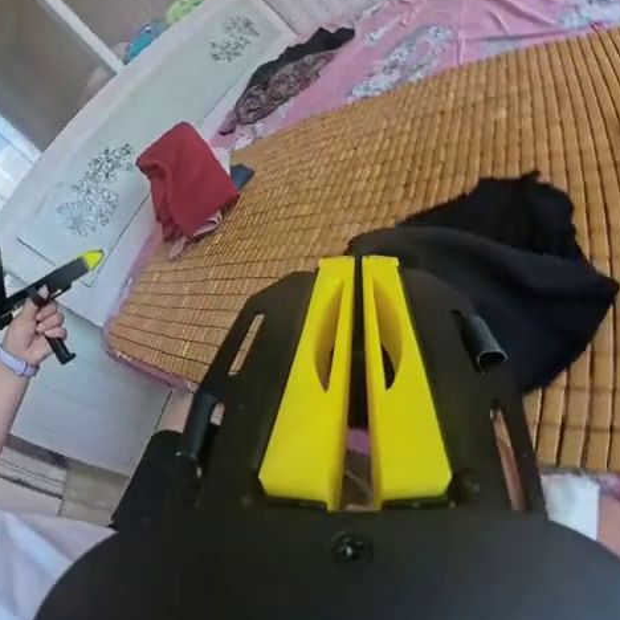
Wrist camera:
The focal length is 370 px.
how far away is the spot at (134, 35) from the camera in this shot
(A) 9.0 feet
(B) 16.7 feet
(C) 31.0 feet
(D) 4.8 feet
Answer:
(D)
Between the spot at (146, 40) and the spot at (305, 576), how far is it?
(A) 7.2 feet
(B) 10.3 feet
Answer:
(A)
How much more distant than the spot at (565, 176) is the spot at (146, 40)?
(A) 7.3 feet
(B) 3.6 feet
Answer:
(B)
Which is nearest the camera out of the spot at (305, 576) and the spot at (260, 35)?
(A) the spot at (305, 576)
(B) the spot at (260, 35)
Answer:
(A)
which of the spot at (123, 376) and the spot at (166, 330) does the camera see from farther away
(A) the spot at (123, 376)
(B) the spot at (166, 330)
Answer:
(A)
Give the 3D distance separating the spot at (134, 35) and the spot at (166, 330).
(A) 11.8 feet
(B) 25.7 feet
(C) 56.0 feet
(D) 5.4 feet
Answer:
(D)
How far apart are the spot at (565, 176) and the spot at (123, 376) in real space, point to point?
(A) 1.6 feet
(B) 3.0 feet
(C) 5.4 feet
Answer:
(C)
